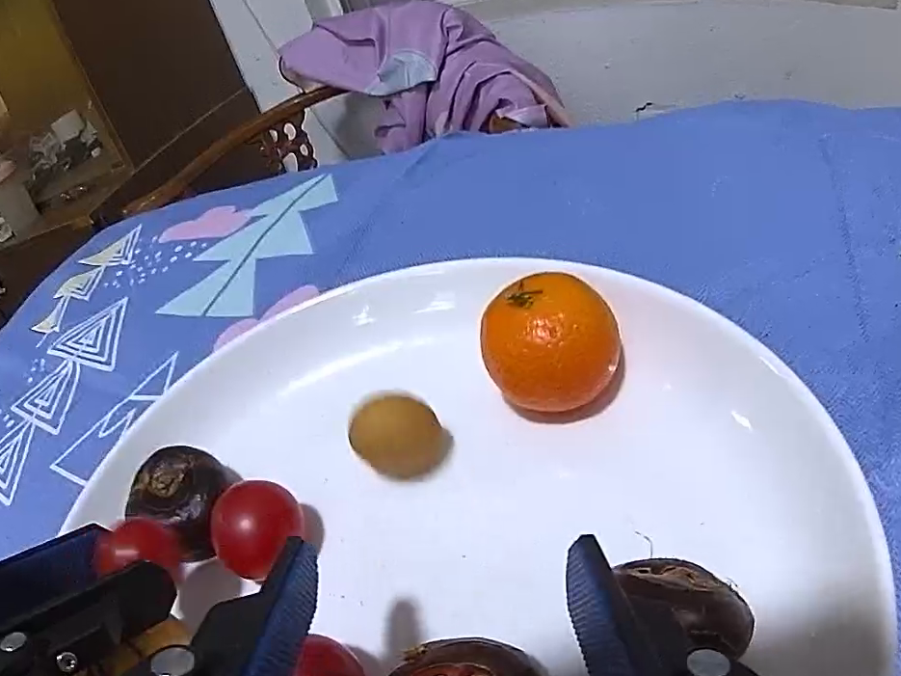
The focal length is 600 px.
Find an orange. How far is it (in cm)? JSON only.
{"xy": [549, 336], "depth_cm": 17.7}
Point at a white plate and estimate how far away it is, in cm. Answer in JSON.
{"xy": [710, 457], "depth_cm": 16.4}
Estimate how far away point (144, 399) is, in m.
0.289
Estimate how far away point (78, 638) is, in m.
0.109
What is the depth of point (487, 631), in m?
0.157
